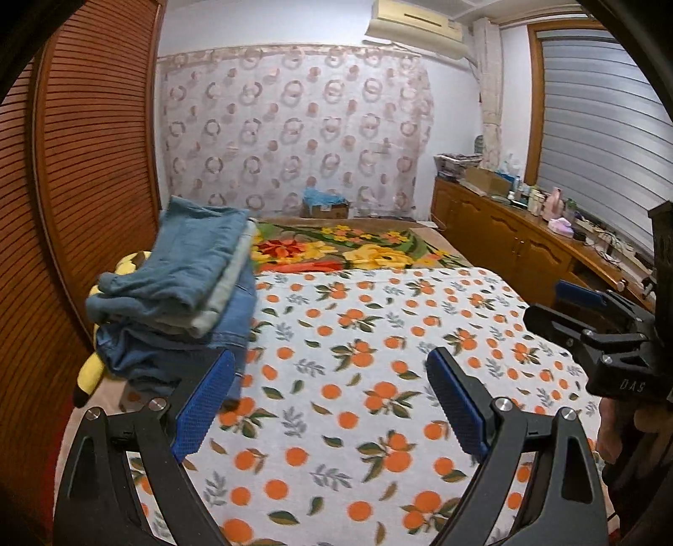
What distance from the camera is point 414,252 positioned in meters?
1.216

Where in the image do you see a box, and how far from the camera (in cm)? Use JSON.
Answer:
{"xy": [324, 204], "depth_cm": 191.0}

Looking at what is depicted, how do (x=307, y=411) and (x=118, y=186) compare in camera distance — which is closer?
(x=307, y=411)

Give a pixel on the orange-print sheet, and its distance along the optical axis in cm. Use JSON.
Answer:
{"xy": [358, 336], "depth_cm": 33.5}

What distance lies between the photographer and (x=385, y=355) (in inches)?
12.14

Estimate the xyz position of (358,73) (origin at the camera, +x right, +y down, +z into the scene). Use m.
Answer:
(0.221, -1.645, 1.544)

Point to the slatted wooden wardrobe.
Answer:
[84,168]

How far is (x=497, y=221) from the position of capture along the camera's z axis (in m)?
1.406

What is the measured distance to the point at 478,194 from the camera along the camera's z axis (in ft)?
5.137

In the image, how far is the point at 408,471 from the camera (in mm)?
182

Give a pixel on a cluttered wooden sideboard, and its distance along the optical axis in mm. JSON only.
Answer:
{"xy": [526, 244], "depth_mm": 1176}

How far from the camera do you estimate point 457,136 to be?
1.874m

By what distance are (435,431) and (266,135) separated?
2.084 m

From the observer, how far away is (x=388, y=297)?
40.9 centimetres

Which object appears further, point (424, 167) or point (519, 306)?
point (424, 167)

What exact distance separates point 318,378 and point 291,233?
3.617 feet

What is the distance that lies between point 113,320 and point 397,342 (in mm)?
340

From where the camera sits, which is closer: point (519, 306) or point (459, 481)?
point (459, 481)

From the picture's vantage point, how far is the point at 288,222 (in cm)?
140.9

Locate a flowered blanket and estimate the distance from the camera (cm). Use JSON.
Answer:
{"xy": [358, 252], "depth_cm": 117.2}

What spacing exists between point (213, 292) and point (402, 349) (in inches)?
9.21

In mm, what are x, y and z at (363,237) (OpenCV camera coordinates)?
(169, -234, 1323)

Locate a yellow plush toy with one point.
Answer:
(91, 374)
